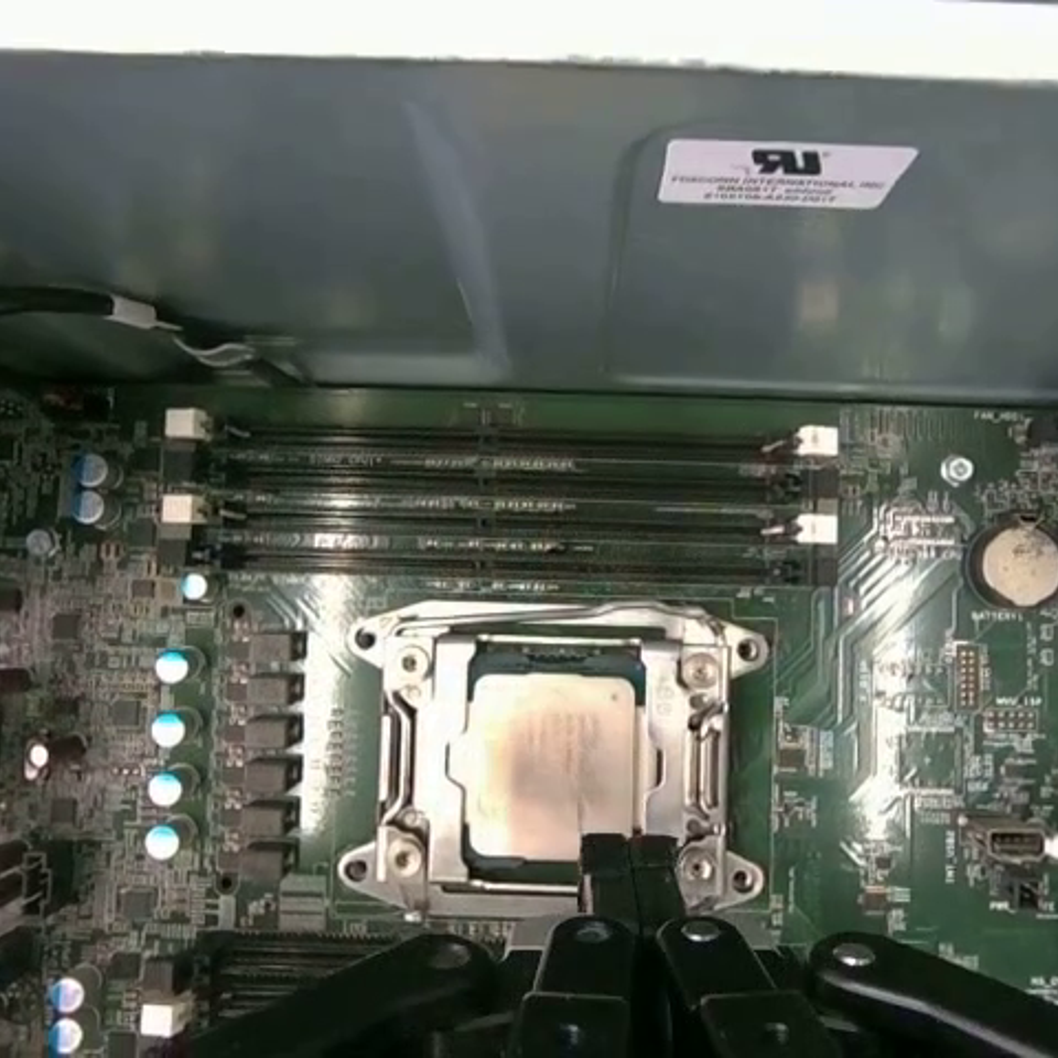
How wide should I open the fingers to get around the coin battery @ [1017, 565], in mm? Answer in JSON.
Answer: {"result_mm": 23}
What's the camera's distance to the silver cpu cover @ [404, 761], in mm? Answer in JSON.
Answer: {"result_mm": 209}
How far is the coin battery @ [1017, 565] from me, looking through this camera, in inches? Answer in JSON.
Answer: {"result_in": 8.3}
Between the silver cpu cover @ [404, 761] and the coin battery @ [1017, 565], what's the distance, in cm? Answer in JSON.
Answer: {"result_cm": 15.6}
